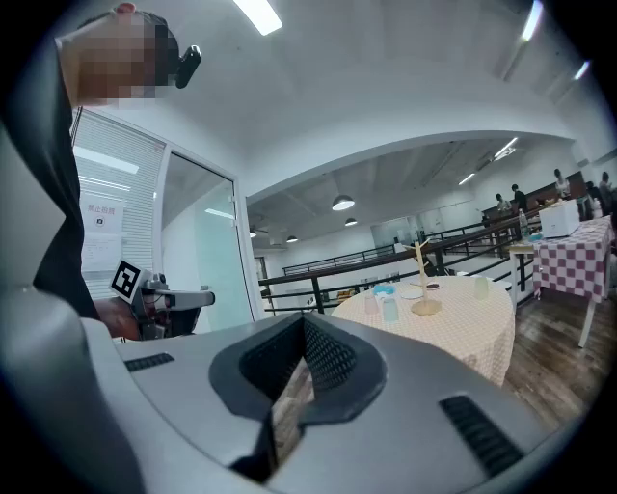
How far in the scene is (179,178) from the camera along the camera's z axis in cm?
130.4

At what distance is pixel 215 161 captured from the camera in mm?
1449

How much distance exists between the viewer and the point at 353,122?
4.828ft

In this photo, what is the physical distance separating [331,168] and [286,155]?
2.051 feet

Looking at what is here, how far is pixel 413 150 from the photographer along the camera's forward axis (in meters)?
3.25

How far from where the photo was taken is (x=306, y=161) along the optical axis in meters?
1.65

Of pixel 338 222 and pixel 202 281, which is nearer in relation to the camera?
pixel 202 281

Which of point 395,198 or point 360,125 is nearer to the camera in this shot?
point 360,125

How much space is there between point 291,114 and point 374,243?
598.9 centimetres

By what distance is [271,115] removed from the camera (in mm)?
1900

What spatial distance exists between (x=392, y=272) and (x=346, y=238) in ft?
8.41

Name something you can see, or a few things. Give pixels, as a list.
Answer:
- tree (421,281)

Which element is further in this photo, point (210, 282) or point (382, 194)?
point (382, 194)

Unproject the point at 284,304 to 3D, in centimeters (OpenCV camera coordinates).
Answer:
(-79.0, 232.9, 521.9)

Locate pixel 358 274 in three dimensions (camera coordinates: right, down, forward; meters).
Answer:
(2.332, 1.411, 6.183)

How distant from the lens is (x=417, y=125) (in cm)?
116.7

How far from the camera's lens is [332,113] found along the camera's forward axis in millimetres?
1583

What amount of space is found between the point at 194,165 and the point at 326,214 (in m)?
5.59
